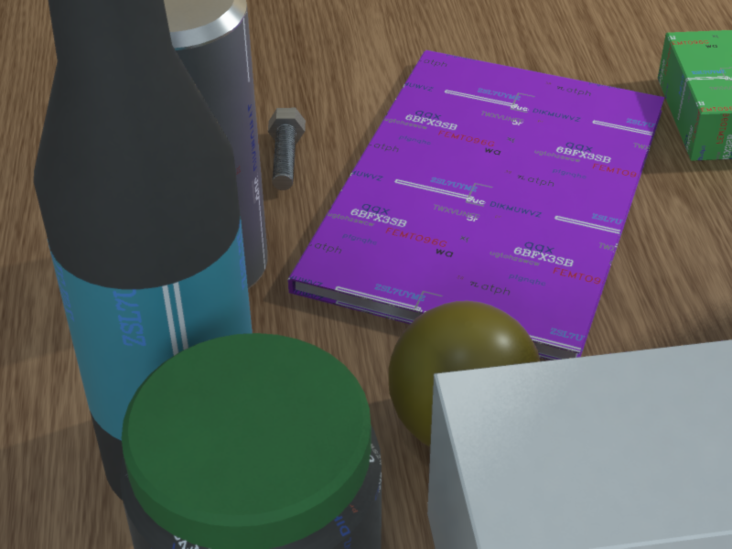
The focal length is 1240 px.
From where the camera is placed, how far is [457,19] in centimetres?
68.6

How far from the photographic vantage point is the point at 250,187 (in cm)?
49.5

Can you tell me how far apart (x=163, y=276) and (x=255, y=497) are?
0.082 m

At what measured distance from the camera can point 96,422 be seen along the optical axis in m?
0.429

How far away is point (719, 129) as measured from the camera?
581 mm

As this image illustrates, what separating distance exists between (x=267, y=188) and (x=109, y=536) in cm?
19.8

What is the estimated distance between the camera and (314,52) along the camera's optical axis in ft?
2.177

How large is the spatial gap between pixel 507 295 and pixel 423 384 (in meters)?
0.096

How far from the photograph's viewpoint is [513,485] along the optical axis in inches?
14.26

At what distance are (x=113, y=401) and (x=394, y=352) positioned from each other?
104 millimetres

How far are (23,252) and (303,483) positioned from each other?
0.906 feet

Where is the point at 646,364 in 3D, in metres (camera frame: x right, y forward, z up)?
(0.090, 0.396, -0.029)

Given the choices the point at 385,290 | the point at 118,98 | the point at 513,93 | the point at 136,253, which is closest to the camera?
the point at 118,98

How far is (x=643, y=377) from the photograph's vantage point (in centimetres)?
39.2

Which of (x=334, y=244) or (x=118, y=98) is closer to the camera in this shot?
(x=118, y=98)

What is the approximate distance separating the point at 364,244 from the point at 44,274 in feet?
0.459

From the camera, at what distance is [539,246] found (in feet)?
1.763

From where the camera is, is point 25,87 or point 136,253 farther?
point 25,87

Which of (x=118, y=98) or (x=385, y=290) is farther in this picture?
(x=385, y=290)

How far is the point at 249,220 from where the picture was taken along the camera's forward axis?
1.655 ft

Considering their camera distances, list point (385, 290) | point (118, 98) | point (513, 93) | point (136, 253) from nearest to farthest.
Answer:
point (118, 98) < point (136, 253) < point (385, 290) < point (513, 93)

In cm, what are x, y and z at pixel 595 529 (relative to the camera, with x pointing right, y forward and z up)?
(6.5, 35.1, -7.2)

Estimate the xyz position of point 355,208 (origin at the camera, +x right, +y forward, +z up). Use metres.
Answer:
(-0.005, 0.557, 0.030)
